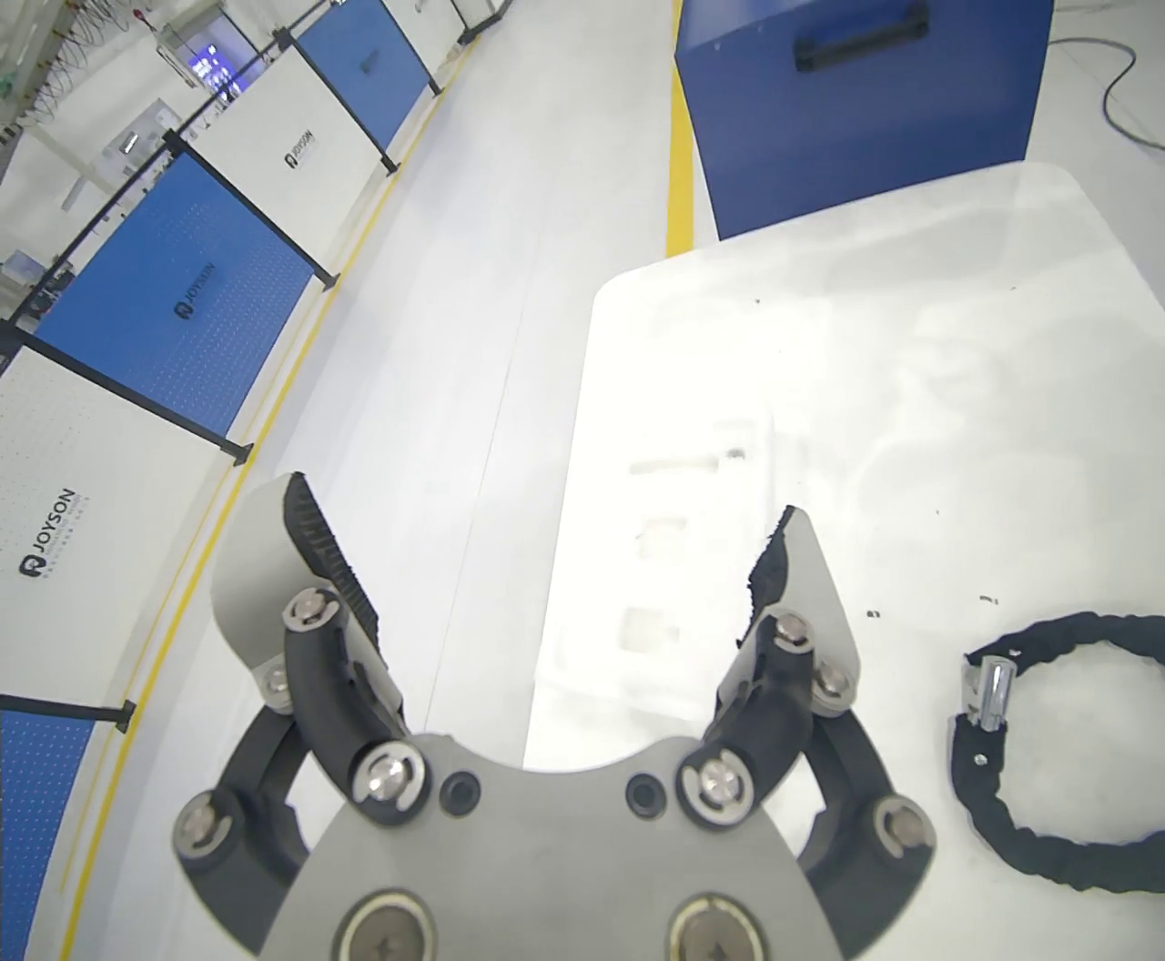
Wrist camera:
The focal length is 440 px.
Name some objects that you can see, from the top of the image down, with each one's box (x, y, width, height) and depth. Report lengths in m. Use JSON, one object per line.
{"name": "blue barrier panel", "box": [299, 0, 130, 148], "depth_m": 3.447}
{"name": "blue metal cabinet", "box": [675, 0, 378, 238], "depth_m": 0.518}
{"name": "white barrier panel", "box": [382, 0, 83, 76], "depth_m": 4.157}
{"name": "white barrier panel", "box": [194, 49, 186, 219], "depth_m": 2.935}
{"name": "blue barrier panel", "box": [37, 155, 276, 279], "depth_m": 2.333}

